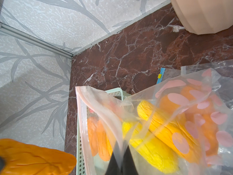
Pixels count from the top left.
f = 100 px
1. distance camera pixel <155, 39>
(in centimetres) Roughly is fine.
36 centimetres
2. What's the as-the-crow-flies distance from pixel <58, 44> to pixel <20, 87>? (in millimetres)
321 millimetres
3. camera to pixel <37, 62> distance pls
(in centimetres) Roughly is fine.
63 centimetres
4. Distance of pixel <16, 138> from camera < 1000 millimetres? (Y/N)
Y
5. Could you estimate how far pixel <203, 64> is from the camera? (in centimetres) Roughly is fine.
26 centimetres
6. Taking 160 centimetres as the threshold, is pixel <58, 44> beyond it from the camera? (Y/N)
N
